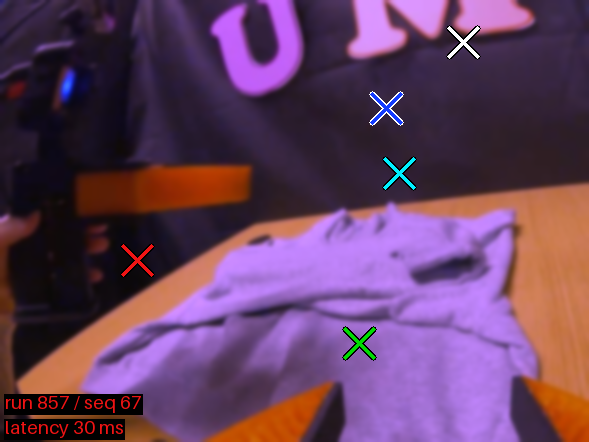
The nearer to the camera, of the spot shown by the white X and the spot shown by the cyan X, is the spot shown by the white X.
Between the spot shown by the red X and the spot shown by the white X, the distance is 111.6 centimetres.
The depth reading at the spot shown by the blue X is 65.6 centimetres.
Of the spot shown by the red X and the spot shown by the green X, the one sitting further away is the spot shown by the red X.
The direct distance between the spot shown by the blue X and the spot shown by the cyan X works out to 15.8 centimetres.
